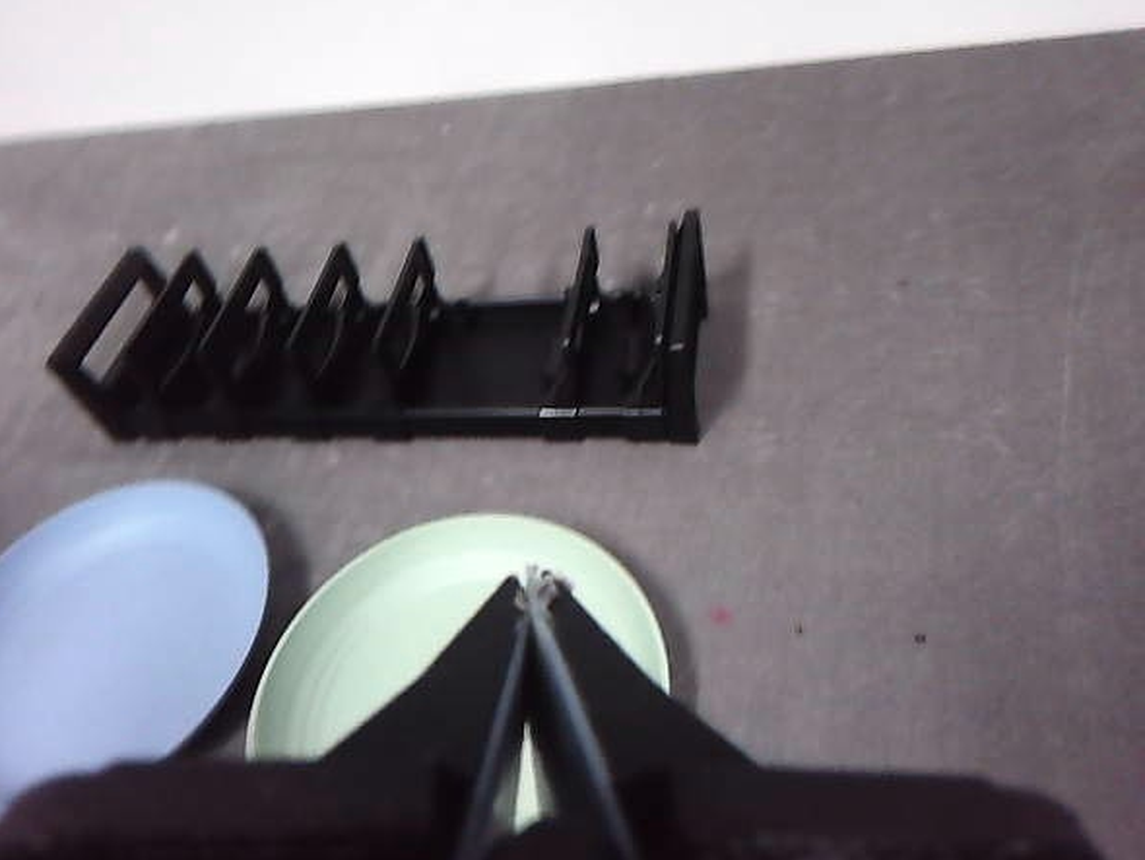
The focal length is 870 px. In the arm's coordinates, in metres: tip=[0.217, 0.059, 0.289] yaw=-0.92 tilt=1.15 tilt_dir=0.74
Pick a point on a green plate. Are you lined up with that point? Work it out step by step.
Green plate: at (427, 635)
Spot straight below the gripper: below the image
Error right in the image ~ -0.112 m
Error up in the image ~ 0.168 m
Image right, in the arm's axes = (cos(yaw), sin(yaw)) = (cos(-0.92), sin(-0.92)) = (0.606, -0.796)
Image up, in the arm's axes = (-sin(yaw), cos(yaw)) = (0.796, 0.606)
Move = error right * image right + error up * image up = -0.112 * (0.606, -0.796) + 0.168 * (0.796, 0.606) = (0.066, 0.191) m
New position = tip + move = (0.217, 0.059) + (0.066, 0.191) = (0.283, 0.250) m
Length of the move = sqrt(0.066**2 + 0.191**2) = 0.202 m
Lined up (within 0.02 m)? 0.202 >= 0.02, so no
